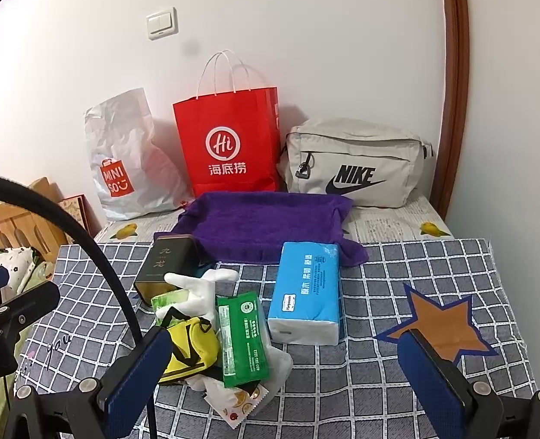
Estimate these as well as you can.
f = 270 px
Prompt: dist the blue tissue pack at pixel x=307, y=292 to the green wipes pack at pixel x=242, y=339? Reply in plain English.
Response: Roughly 10.2 cm.

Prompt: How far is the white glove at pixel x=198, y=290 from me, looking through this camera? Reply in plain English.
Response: 34.7 cm.

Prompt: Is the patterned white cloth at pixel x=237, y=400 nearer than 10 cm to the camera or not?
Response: no

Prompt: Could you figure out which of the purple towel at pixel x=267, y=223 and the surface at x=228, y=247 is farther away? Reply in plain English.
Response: The purple towel at pixel x=267, y=223 is farther.

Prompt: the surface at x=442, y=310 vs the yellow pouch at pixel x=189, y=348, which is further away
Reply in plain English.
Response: The surface at x=442, y=310 is more distant.

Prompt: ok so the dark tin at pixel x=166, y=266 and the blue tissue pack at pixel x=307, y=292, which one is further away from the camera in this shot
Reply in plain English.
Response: The dark tin sits farther back.

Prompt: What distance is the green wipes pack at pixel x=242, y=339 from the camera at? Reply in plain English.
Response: It's roughly 29.8 cm from the lens.

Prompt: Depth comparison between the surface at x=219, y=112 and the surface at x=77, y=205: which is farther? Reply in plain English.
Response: The surface at x=77, y=205 is the more distant one.

